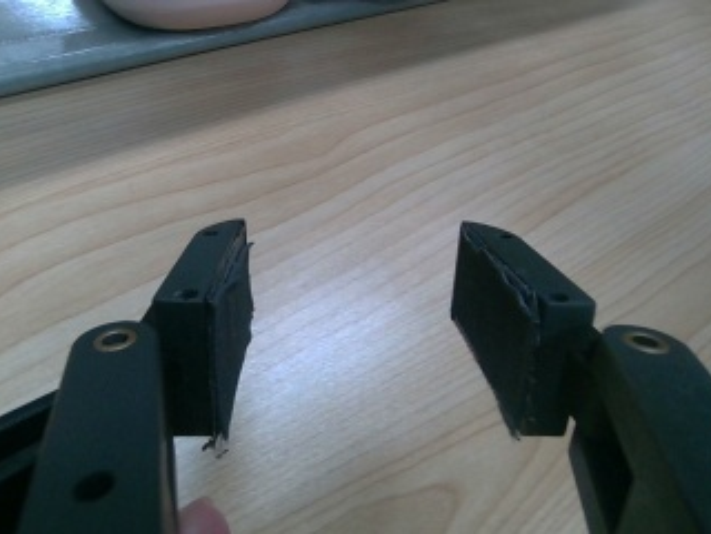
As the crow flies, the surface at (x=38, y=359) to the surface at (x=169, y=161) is 82 mm.
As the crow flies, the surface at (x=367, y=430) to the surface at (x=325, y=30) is 198 mm.
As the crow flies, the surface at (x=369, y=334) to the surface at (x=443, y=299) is 31 mm.
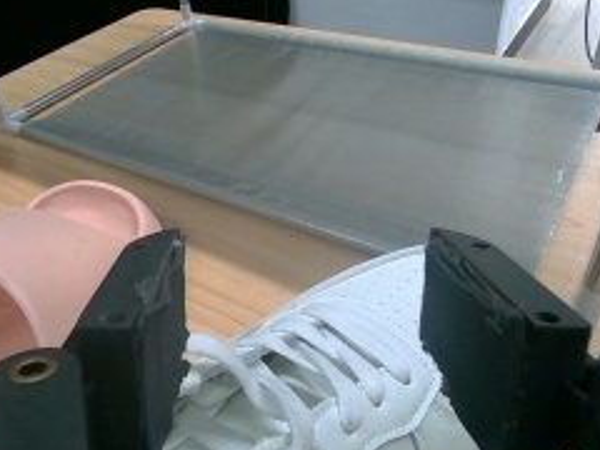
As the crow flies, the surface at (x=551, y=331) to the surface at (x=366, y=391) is 98 mm.
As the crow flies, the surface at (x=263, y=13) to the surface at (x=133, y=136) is 1441 mm.
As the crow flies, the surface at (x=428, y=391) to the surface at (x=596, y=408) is 110 mm.
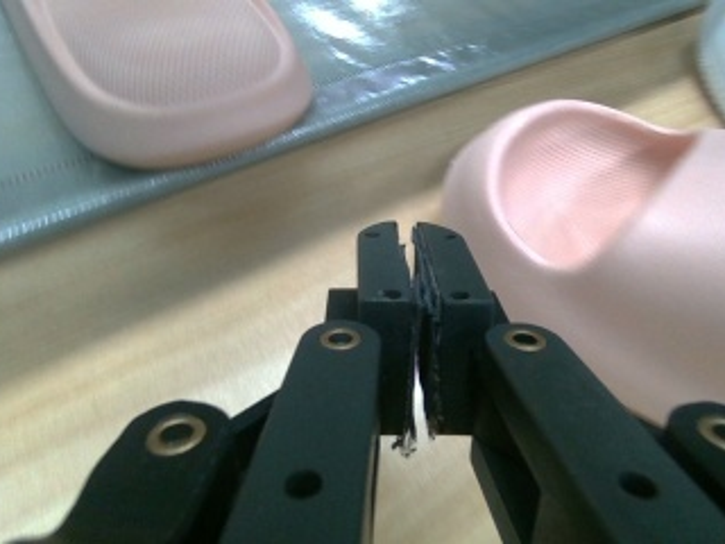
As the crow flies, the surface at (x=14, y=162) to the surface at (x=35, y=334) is 70 mm.
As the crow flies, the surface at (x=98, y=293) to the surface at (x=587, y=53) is 262 mm.
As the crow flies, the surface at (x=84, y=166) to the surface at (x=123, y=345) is 71 mm.
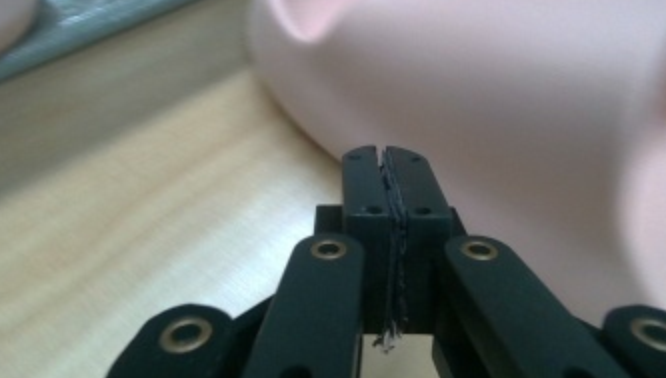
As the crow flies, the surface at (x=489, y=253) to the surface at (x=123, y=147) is 128 mm.
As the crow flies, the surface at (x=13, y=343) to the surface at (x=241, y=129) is 92 mm.
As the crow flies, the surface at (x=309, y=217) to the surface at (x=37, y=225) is 83 mm.
